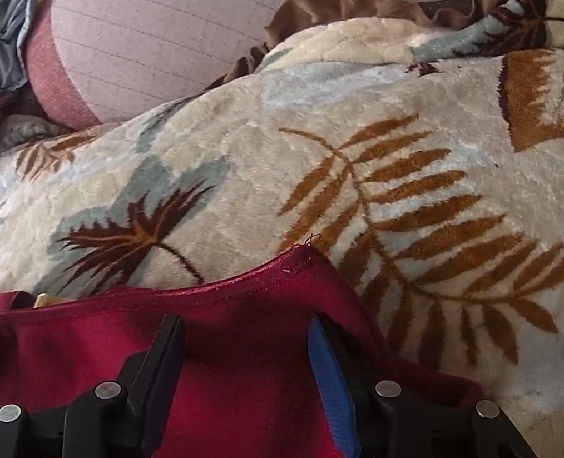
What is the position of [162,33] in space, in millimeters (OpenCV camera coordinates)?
(-109, -190, 276)

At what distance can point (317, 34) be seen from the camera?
250 millimetres

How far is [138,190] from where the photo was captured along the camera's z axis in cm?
23.0

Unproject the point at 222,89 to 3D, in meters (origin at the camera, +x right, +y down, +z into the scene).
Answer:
(-0.047, -0.118, 0.269)

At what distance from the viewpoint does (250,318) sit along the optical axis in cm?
13.5

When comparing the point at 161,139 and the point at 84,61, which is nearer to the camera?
the point at 161,139

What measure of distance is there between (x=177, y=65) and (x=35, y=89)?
209 millimetres

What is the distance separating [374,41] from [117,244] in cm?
24.3

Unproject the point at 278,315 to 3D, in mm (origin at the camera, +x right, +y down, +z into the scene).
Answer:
(-1, 34, 133)

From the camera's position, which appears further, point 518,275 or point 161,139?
point 161,139

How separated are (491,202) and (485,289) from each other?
0.048 meters

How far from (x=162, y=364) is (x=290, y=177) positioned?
12.9 cm

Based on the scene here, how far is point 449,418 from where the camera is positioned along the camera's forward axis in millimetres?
71

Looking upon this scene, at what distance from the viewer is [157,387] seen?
3.16 inches

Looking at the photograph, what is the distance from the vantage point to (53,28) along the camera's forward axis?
27.1cm

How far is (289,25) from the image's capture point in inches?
10.04

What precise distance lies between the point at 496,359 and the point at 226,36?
0.316m

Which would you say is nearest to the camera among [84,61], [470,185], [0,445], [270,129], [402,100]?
[0,445]

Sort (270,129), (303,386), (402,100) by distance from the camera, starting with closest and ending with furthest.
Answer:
(303,386) < (402,100) < (270,129)

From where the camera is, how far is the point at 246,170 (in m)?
0.205

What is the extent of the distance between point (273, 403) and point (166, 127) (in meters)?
0.235

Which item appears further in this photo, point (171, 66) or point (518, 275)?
point (171, 66)

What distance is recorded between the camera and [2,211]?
28.8 centimetres
